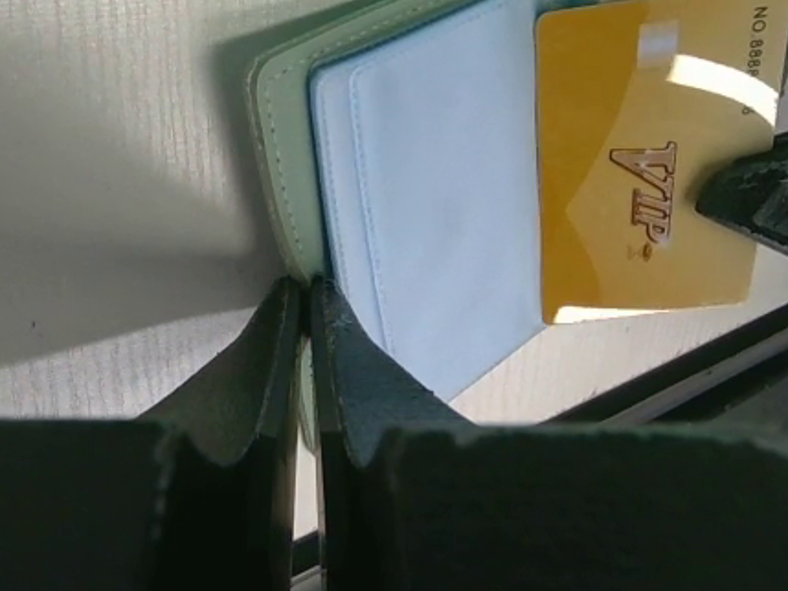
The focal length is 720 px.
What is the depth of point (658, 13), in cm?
15.0
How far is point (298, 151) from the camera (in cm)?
13.2
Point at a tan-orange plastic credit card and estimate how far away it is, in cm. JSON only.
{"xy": [658, 89], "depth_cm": 15.8}
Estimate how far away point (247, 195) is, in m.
0.139
